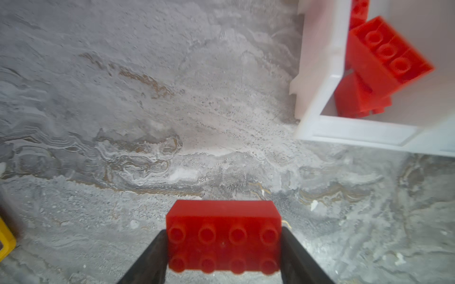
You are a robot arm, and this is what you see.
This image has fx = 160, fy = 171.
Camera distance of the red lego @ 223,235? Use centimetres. The depth is 8.7 centimetres.
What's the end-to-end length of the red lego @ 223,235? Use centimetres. I'd say 6.0 centimetres.
